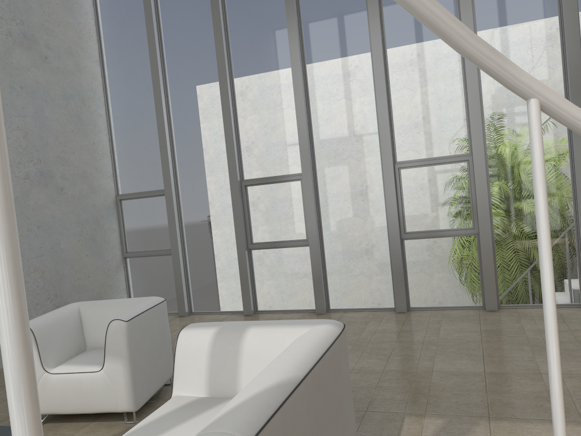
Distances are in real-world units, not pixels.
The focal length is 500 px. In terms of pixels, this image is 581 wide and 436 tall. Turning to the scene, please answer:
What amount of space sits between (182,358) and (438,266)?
3.45m

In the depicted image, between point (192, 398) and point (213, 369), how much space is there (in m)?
0.18

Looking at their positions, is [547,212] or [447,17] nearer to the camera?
[447,17]

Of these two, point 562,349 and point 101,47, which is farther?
point 101,47

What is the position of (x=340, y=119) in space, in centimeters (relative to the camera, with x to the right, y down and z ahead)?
(56, -110, 563)

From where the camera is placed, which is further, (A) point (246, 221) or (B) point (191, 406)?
(A) point (246, 221)

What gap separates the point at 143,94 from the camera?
6446mm

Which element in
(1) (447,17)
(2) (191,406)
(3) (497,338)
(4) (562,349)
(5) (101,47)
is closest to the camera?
(1) (447,17)

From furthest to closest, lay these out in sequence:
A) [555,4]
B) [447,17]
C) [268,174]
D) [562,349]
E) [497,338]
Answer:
[268,174] > [555,4] > [497,338] > [562,349] > [447,17]

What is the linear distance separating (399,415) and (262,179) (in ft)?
11.5

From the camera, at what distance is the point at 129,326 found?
10.7 feet

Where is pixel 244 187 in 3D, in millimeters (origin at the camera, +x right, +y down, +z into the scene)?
(-549, -365, 6046)

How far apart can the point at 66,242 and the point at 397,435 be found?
4458mm

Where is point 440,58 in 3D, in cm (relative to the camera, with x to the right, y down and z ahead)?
(156, -166, 524)

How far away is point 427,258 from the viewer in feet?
17.8

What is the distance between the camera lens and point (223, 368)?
263 centimetres

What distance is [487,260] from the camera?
5124 millimetres

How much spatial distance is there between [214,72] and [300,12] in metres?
1.25

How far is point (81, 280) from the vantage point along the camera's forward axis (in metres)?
5.97

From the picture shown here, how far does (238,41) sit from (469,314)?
401cm

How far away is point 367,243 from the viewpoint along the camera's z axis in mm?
5634

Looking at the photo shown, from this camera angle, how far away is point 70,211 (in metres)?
5.87

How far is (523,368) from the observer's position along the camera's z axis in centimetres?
356
